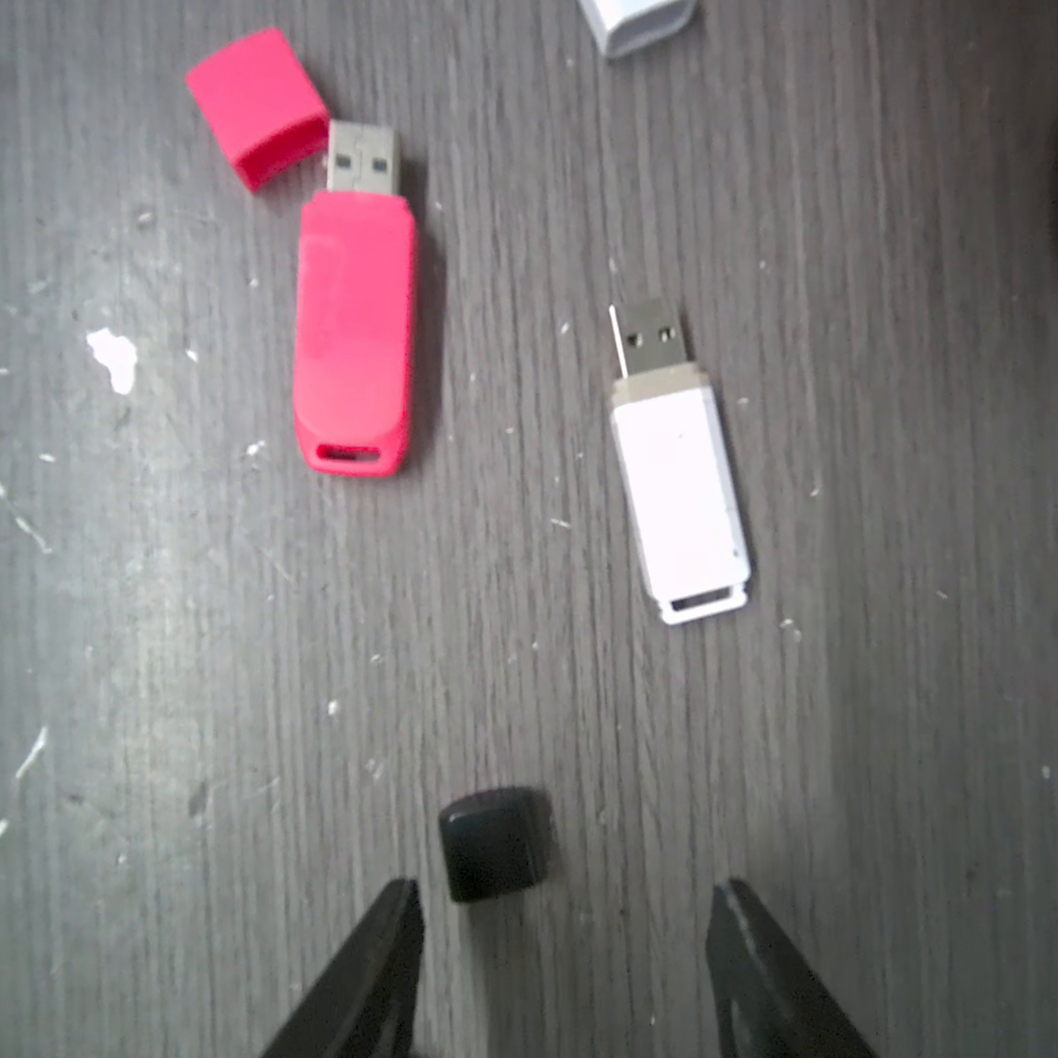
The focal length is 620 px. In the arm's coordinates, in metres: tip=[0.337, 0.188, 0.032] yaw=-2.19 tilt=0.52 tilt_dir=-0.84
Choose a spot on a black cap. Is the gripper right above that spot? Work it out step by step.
Black cap: pixel (495, 845)
Spot straight below the gripper: (569, 856)
Error right in the picture ≈ -0.013 m
Error up in the picture ≈ 0.004 m
Picture right, in the arm's axes = (cos(yaw), sin(yaw)) = (cos(-2.19), sin(-2.19)) = (-0.580, -0.814)
Picture up, in the arm's axes = (-sin(yaw), cos(yaw)) = (0.814, -0.580)
Move = error right * picture right + error up * picture up = -0.013 * (-0.580, -0.814) + 0.004 * (0.814, -0.580) = (0.011, 0.008) m
New position = tip + move = (0.337, 0.188) + (0.011, 0.008) = (0.348, 0.196) m
Distance to move = sqrt(0.011^2 + 0.008^2) = 0.014 m
Lined up (within 0.02 m)? 0.014 < 0.02, so yes
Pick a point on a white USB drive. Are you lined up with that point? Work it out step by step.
White USB drive: pixel (679, 478)
Spot straight below the gripper: (569, 856)
Error right in the picture ≈ 0.018 m
Error up in the picture ≈ 0.064 m
Picture right, in the arm's axes = (cos(yaw), sin(yaw)) = (cos(-2.19), sin(-2.19)) = (-0.580, -0.814)
Picture up, in the arm's axes = (-sin(yaw), cos(yaw)) = (0.814, -0.580)
Move = error right * picture right + error up * picture up = 0.018 * (-0.580, -0.814) + 0.064 * (0.814, -0.580) = (0.042, -0.052) m
New position = tip + move = (0.337, 0.188) + (0.042, -0.052) = (0.379, 0.136) m
Distance to move = sqrt(0.042^2 + (-0.052)^2) = 0.067 m
Lined up (within 0.02 m)? 0.067 >= 0.02, so no
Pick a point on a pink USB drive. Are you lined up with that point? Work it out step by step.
Pink USB drive: pixel (353, 334)
Spot straight below the gripper: (569, 856)
Error right in the picture ≈ -0.037 m
Error up in the picture ≈ 0.085 m
Picture right, in the arm's axes = (cos(yaw), sin(yaw)) = (cos(-2.19), sin(-2.19)) = (-0.580, -0.814)
Picture up, in the arm's axes = (-sin(yaw), cos(yaw)) = (0.814, -0.580)
Move = error right * picture right + error up * picture up = -0.037 * (-0.580, -0.814) + 0.085 * (0.814, -0.580) = (0.091, -0.019) m
New position = tip + move = (0.337, 0.188) + (0.091, -0.019) = (0.428, 0.169) m
Distance to move = sqrt(0.091^2 + (-0.019)^2) = 0.093 m
Lined up (within 0.02 m)? 0.093 >= 0.02, so no
